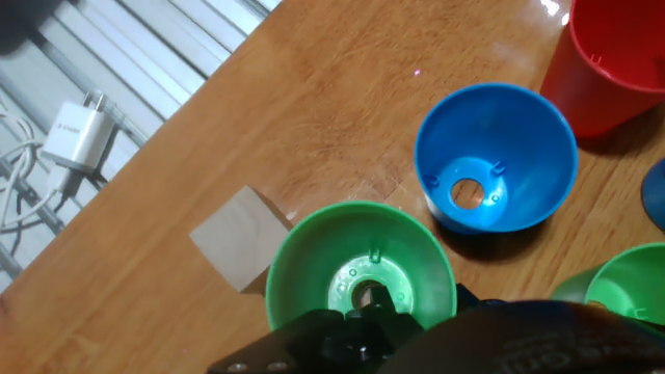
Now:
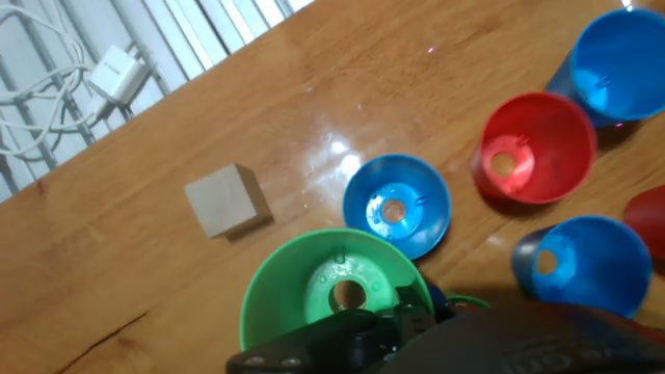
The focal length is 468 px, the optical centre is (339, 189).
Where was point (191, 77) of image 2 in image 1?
[168, 116]
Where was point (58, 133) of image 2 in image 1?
[17, 231]
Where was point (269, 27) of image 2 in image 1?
[246, 35]
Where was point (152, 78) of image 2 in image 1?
[121, 133]
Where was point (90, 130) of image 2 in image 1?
[57, 215]
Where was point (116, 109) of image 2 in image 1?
[85, 180]
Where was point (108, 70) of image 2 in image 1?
[64, 131]
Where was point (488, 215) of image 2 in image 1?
[587, 164]
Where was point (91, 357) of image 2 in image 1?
out of view
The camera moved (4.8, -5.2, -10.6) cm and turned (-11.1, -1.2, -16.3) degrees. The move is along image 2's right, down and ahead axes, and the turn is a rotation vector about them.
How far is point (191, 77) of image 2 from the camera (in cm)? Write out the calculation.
Match in image 1: (168, 116)
Lens distortion: small
Without the rotation = (168, 116) rotated by (11.1, 1.2, 16.3) degrees = (211, -26)
Shift in y = -26 − 77 = -103 px
Pixels from centre = -26 − 189 = -215 px
Depth = (focal length × move down − pixels from centre × move ahead) / shift = (468 × (-5.2) − (-215) × (-10.6)) / (-103) = (-2433.6 − 2279) / (-103) = -4712.6 / (-103) = 45.8 cm
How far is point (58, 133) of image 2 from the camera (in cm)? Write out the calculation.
Match in image 1: (17, 231)
Lens distortion: small
Without the rotation = (17, 231) rotated by (11.1, 1.2, 16.3) degrees = (39, 50)
Shift in y = 50 − 133 = -83 px
Pixels from centre = 50 − 189 = -139 px
Depth = (focal length × move down − pixels from centre × move ahead) / shift = (468 × (-5.2) − (-139) × (-10.6)) / (-83) = (-2433.6 − 1473.4) / (-83) = -3907 / (-83) = 47.1 cm
